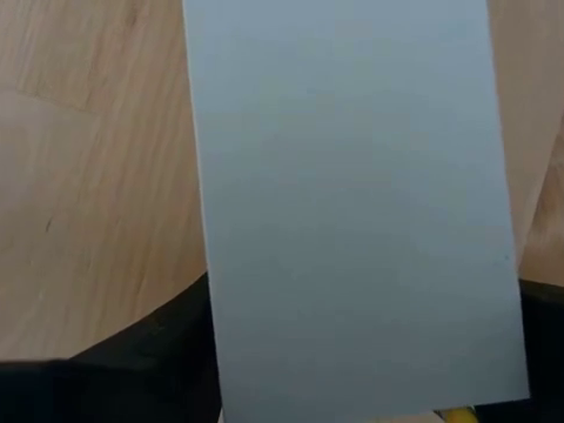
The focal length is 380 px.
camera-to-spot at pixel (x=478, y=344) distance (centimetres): 6.7
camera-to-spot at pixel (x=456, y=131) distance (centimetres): 6.8
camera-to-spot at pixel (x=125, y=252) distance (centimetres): 11.0
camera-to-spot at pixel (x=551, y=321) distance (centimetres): 6.2
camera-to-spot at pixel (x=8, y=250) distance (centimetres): 11.0
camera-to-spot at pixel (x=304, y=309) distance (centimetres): 6.8
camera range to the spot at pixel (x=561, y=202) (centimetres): 11.0
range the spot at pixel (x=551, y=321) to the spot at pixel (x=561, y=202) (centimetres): 6.4
